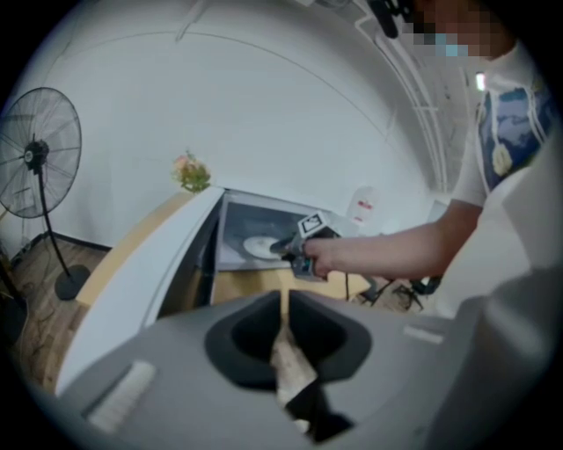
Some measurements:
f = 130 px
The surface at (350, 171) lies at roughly 1.38m from the camera.
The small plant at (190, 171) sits 0.40m from the camera.
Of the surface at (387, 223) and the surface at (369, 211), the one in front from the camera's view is the surface at (369, 211).
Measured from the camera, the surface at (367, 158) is 1.40m away.
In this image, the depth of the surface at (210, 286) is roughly 0.27m.
